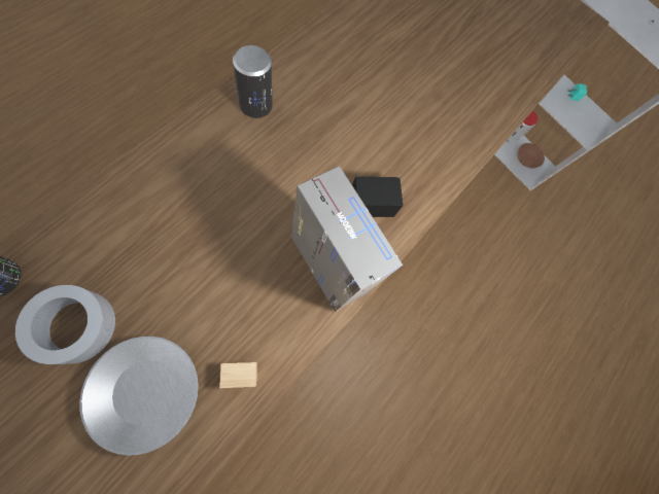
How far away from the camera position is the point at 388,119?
0.777 metres

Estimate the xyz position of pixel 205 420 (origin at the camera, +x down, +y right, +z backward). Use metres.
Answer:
(0.267, -0.191, -0.563)

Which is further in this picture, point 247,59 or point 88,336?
point 247,59

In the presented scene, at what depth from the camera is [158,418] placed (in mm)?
552

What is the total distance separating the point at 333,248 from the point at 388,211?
250 millimetres

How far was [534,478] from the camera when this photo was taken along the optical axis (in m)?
1.194

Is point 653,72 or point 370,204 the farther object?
point 653,72

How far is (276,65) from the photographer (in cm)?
78.1

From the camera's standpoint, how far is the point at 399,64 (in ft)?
2.712

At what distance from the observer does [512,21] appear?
0.918 meters

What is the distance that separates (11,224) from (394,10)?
134.8 centimetres

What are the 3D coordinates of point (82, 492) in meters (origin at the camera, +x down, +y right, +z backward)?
(0.346, -0.348, -0.516)

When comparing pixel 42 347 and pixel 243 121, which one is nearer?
pixel 42 347

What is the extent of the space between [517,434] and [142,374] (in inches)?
47.72

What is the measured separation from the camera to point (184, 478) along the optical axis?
21.16 inches

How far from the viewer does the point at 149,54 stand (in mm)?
1481

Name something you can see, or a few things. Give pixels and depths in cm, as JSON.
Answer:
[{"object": "can", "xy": [253, 80], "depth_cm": 63.3}, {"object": "plate", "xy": [138, 395], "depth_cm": 55.8}, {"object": "block", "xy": [238, 375], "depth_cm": 56.1}, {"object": "box", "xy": [380, 195], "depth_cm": 65.6}]

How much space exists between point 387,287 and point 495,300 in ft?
1.359
